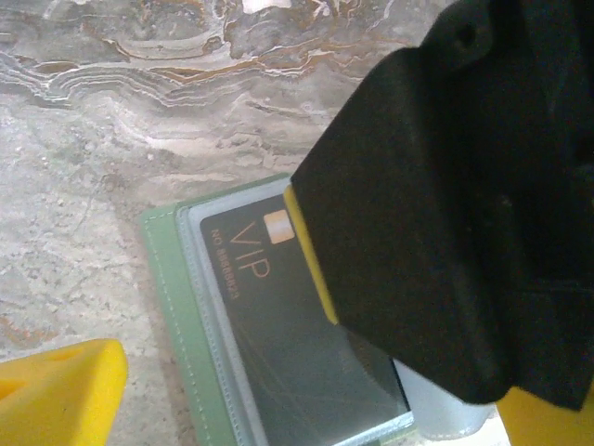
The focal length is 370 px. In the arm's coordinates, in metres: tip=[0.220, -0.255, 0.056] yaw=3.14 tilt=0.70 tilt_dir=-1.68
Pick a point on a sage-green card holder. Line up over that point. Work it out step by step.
Sage-green card holder: pixel (275, 376)
Going straight down, the gripper lands at: (298, 350)
Gap right in the picture ≈ -0.007 m
Gap up in the picture ≈ -0.008 m
Picture right, in the arm's axes = (cos(yaw), sin(yaw)) = (cos(3.14), sin(3.14)) = (-1.000, 0.002)
Picture up, in the arm's axes = (-sin(yaw), cos(yaw)) = (-0.002, -1.000)
Move = gap right · picture right + gap up · picture up = -0.007 · (-1.000, 0.002) + (-0.008) · (-0.002, -1.000) = (0.007, 0.008) m
Target = tip + move = (0.220, -0.255) + (0.007, 0.008) = (0.227, -0.247) m
Distance to move = √(0.007² + 0.008²) = 0.011 m
Lined up to begin with (within 0.02 m)? 0.011 < 0.02, so yes
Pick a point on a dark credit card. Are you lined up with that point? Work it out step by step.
Dark credit card: pixel (322, 385)
Going straight down, the gripper lands at: (298, 350)
Gap right in the picture ≈ 0.009 m
Gap up in the picture ≈ -0.011 m
Picture right, in the arm's axes = (cos(yaw), sin(yaw)) = (cos(3.14), sin(3.14)) = (-1.000, 0.002)
Picture up, in the arm's axes = (-sin(yaw), cos(yaw)) = (-0.002, -1.000)
Move = gap right · picture right + gap up · picture up = 0.009 · (-1.000, 0.002) + (-0.011) · (-0.002, -1.000) = (-0.009, 0.011) m
Target = tip + move = (0.220, -0.255) + (-0.009, 0.011) = (0.211, -0.244) m
Distance to move = √((-0.009)² + 0.011²) = 0.014 m
Lined up (within 0.02 m)? 0.014 < 0.02, so yes
